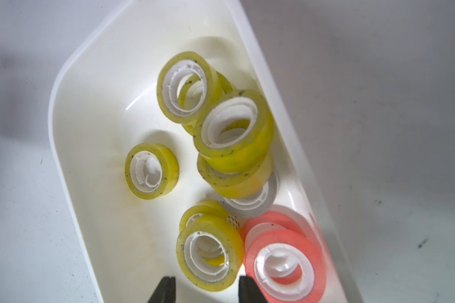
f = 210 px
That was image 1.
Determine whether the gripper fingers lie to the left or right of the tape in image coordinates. right
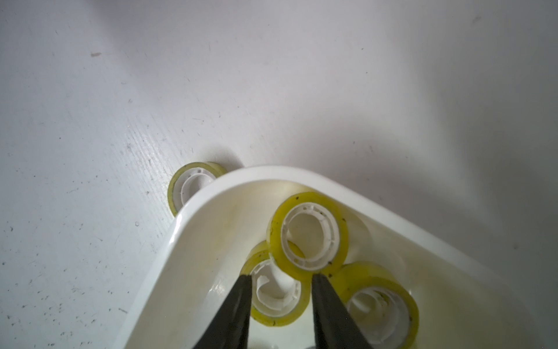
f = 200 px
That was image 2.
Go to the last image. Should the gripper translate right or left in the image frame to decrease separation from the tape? left
